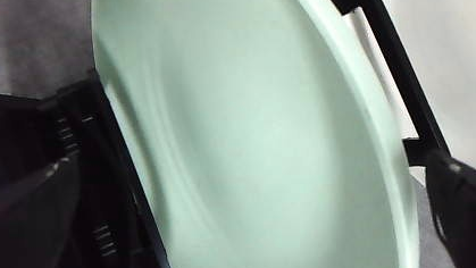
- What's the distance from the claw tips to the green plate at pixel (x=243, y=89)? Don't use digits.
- ten centimetres
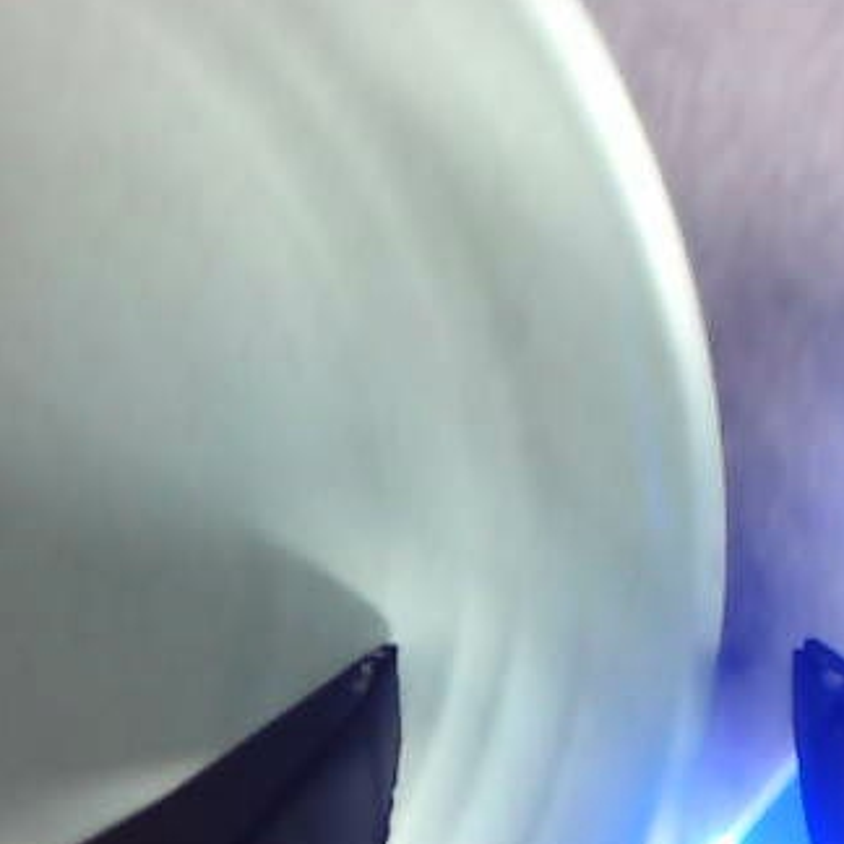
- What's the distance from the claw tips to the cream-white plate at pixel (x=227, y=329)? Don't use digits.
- six centimetres
